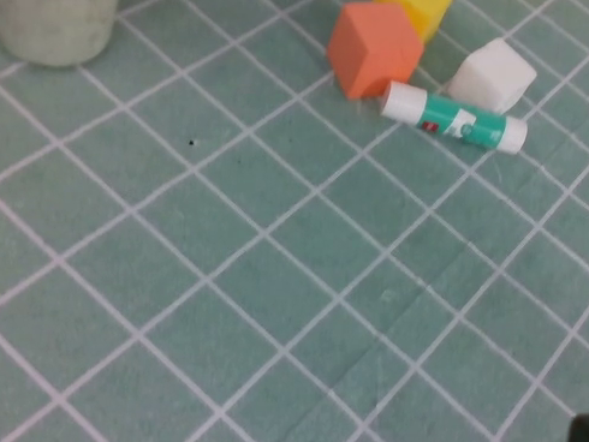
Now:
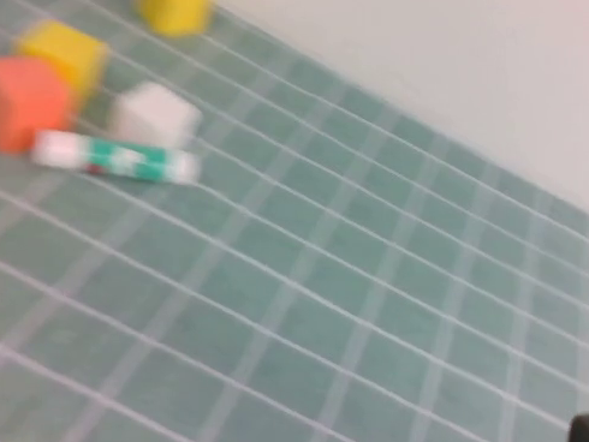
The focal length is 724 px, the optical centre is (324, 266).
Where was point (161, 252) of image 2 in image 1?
[482, 227]
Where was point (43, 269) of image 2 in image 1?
[377, 227]
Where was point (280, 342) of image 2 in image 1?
[586, 346]
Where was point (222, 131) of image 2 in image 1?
[557, 98]
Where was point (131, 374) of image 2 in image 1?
[442, 349]
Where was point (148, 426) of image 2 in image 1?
[452, 406]
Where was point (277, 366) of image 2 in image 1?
[579, 372]
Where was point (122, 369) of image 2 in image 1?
[435, 342]
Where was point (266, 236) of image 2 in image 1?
[586, 224]
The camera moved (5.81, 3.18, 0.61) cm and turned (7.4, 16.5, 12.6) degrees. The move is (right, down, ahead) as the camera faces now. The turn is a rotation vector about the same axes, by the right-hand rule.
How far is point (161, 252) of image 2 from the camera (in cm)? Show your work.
In image 1: (482, 227)
Lens distortion: small
With the camera's turn undone = (482, 227) rotated by (-7.4, -16.5, -12.6) degrees = (271, 310)
Shift in x = 271 - 161 = 110 px
Pixels from centre = 271 - 324 = -53 px
Depth = (focal length * move right - pixels from centre * move ahead) / shift = (724 * 5.81 - (-53) * 0.61) / 110 = (4206.44 - (-32.33)) / 110 = 4238.77 / 110 = 38.5 cm
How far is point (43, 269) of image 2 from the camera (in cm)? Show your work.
In image 1: (377, 227)
Lens distortion: small
With the camera's turn undone = (377, 227) rotated by (-7.4, -16.5, -12.6) degrees = (168, 333)
Shift in x = 168 - 43 = 125 px
Pixels from centre = 168 - 324 = -156 px
Depth = (focal length * move right - pixels from centre * move ahead) / shift = (724 * 5.81 - (-156) * 0.61) / 125 = (4206.44 - (-95.16)) / 125 = 4301.6 / 125 = 34.4 cm
